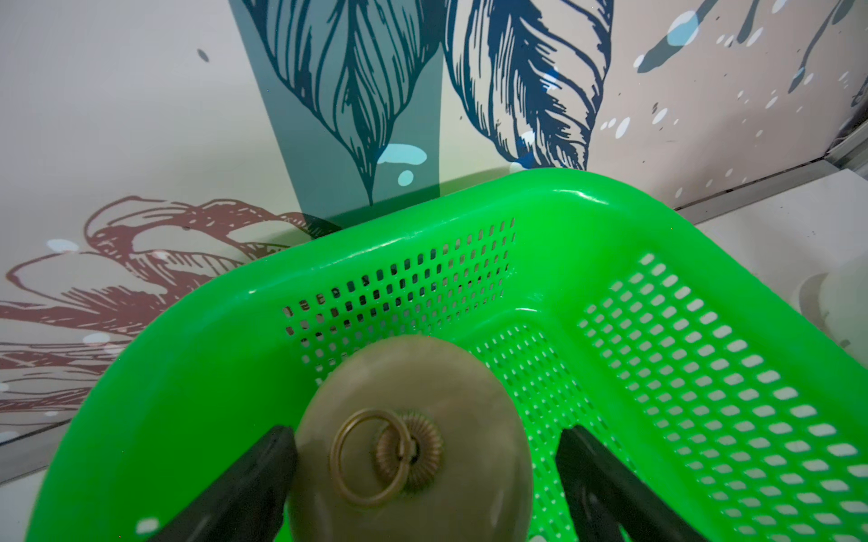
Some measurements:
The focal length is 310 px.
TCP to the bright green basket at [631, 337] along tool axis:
8.0 cm
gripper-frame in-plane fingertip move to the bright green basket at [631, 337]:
12.0 cm to the right; 2.9 cm down
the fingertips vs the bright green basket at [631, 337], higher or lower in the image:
lower
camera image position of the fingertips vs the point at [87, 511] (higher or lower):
higher
